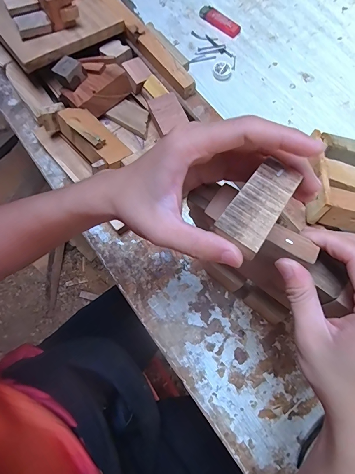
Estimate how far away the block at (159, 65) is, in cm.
46.7
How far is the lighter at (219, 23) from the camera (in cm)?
56.7
